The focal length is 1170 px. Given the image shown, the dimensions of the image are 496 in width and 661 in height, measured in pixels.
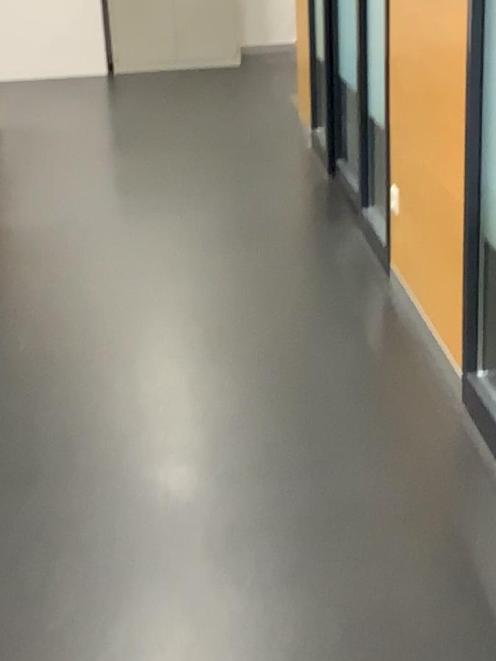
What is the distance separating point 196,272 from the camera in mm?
4457

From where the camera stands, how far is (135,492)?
290 cm

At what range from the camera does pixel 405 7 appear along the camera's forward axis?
3.59m

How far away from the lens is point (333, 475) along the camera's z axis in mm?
2948

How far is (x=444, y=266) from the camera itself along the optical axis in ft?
11.6

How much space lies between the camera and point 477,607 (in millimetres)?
2413

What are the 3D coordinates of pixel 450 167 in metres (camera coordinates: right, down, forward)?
(0.58, -0.47, 3.34)

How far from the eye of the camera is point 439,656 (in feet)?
7.47

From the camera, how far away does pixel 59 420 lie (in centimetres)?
331

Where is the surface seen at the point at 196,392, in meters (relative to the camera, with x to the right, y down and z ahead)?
(-0.15, 0.18, 3.44)

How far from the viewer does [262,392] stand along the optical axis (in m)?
3.42
